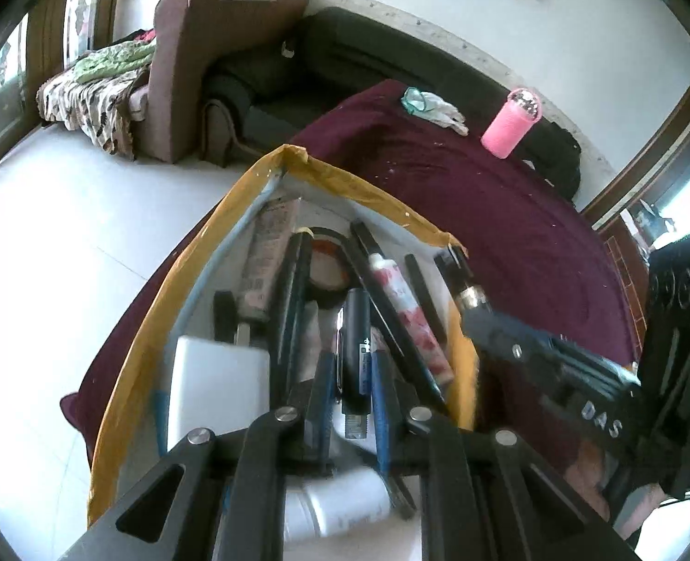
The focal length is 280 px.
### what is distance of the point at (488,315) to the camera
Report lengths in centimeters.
13.9 centimeters

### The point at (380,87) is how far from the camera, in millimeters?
515 millimeters

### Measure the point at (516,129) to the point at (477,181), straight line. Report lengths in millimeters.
246 millimeters

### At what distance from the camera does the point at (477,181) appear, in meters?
0.421 meters

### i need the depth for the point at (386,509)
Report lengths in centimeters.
10.0 centimeters

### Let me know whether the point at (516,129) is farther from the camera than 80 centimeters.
no

